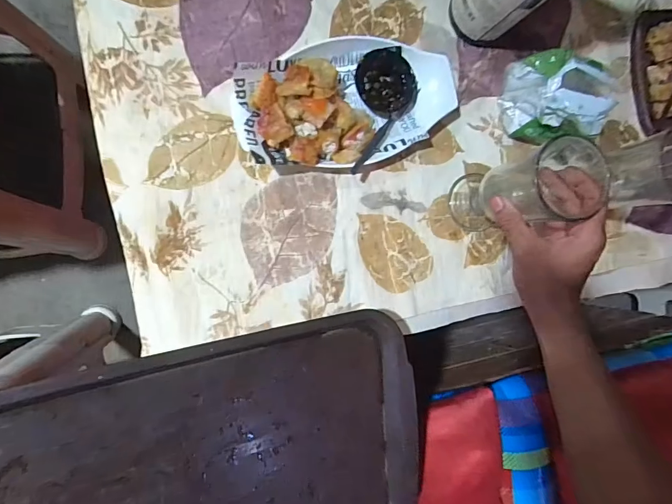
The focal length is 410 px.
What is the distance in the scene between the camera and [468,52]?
492mm

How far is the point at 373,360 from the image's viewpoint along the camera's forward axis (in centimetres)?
43.4

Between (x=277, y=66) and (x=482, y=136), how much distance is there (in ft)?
0.82

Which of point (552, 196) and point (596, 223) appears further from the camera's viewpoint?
point (552, 196)

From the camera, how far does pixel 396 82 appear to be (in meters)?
0.45

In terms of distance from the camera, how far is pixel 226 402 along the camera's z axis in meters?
0.35

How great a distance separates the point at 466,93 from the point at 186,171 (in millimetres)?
327

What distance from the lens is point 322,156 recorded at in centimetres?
43.3

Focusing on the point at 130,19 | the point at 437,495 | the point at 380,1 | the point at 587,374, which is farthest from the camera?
the point at 437,495

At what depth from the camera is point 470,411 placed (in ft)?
1.74

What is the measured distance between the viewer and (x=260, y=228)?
43.0cm

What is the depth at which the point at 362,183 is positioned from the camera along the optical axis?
459mm

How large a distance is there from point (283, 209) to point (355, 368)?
182mm

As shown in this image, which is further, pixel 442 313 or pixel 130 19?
pixel 442 313

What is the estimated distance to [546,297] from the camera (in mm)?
376

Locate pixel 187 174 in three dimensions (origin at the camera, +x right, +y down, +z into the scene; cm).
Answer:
(-15.0, -7.8, 40.9)

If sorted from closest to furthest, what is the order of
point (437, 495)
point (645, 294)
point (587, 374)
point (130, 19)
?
point (587, 374) → point (130, 19) → point (437, 495) → point (645, 294)

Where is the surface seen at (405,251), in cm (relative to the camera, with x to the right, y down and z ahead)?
(7.8, -0.1, 47.1)

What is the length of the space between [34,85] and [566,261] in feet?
3.36

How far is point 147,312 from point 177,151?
167mm

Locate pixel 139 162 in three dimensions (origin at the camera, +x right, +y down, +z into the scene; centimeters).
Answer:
(-19.4, -8.8, 39.8)

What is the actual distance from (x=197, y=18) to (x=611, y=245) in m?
0.56

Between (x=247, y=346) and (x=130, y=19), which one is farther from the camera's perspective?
(x=130, y=19)
